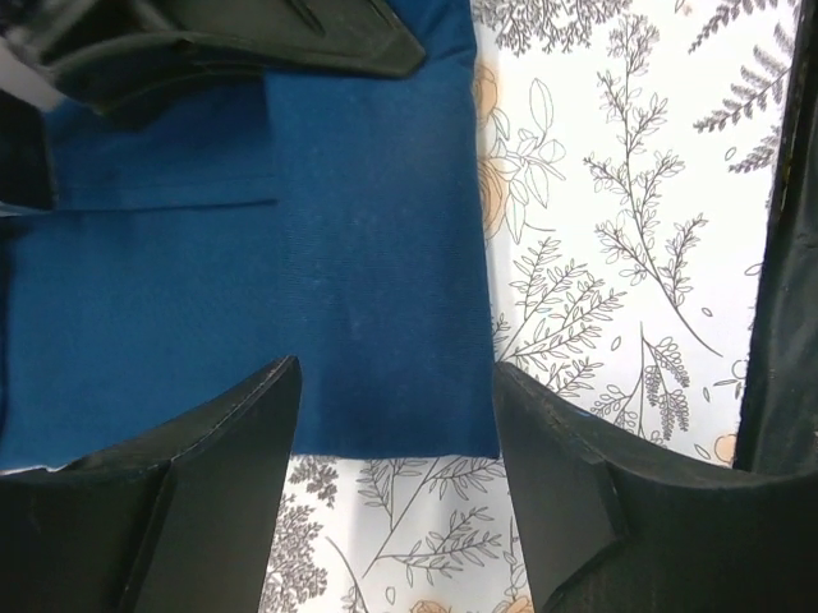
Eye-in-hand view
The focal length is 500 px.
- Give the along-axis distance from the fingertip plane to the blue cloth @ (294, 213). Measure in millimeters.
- 68 millimeters.
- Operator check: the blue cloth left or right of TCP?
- Left.
